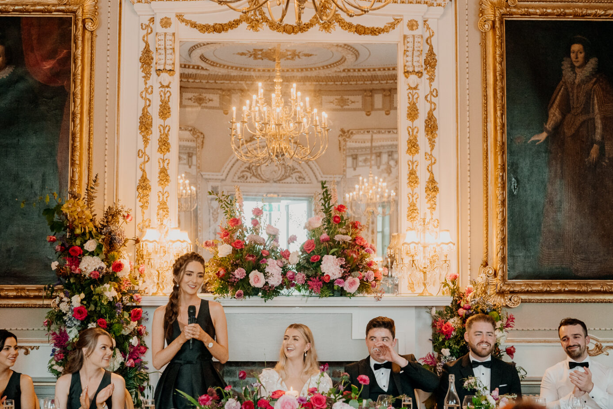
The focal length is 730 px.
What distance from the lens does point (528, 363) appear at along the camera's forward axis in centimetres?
646

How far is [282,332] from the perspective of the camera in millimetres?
6175

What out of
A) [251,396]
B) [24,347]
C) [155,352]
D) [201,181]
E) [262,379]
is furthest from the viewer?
[201,181]

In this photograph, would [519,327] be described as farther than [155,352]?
Yes

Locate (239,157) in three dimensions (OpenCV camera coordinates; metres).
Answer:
(-0.72, -0.51, 7.86)

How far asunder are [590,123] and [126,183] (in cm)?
422

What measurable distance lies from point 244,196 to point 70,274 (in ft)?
8.51

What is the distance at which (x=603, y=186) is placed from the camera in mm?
6619

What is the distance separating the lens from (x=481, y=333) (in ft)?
17.1

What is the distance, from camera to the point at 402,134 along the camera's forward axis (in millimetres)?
6678

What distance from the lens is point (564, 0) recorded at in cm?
675

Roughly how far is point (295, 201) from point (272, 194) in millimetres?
261

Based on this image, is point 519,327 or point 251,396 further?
point 519,327

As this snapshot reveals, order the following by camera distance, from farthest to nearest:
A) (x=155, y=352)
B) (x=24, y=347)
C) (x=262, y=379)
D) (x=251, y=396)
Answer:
(x=24, y=347)
(x=155, y=352)
(x=262, y=379)
(x=251, y=396)

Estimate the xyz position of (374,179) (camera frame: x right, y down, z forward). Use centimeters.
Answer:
(74, -27, 788)

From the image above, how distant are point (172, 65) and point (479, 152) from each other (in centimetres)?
288

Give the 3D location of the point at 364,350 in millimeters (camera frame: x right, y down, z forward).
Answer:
(493, 1235, 6191)

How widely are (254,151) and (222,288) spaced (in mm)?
2180

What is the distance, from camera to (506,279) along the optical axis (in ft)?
21.4

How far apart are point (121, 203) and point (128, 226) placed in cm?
22

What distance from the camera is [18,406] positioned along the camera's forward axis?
16.4ft

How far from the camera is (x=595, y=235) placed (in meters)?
6.57

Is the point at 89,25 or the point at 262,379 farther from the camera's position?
the point at 89,25
